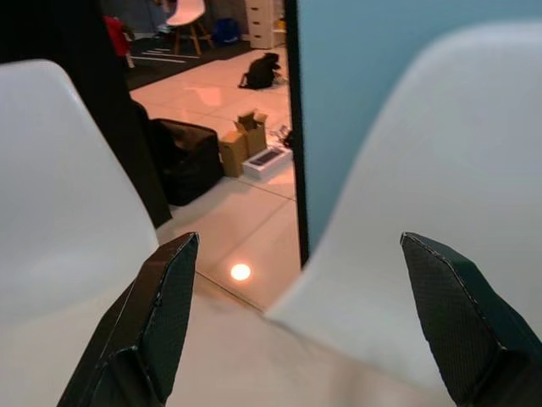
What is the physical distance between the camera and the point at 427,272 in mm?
96

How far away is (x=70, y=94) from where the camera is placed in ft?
1.777

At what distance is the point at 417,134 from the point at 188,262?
30.7 centimetres

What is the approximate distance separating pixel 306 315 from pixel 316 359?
9.7 centimetres

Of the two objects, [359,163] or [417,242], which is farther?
[359,163]

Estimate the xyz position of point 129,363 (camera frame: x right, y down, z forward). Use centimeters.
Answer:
(-2.8, 3.2, 6.8)

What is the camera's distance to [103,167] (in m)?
0.572

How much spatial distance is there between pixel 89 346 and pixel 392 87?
38.4 cm

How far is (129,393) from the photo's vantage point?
0.228 ft

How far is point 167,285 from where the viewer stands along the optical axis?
82 millimetres

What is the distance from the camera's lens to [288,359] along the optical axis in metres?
0.355

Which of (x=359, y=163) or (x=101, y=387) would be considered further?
(x=359, y=163)

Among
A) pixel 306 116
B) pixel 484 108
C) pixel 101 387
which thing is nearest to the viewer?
pixel 101 387

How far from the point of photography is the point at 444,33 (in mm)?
321

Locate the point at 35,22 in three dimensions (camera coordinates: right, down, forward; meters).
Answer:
(-0.561, -0.422, 0.815)

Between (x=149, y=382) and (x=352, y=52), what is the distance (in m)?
0.396

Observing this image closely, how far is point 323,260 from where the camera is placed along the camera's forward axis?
0.463 meters

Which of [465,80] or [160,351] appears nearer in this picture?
[160,351]

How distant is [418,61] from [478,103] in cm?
6.8

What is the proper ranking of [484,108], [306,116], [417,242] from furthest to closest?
[306,116]
[484,108]
[417,242]

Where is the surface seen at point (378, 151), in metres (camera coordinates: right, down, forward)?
(0.117, -0.053, 0.372)

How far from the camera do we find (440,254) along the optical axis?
9.0 cm

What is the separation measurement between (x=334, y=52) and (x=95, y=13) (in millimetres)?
790
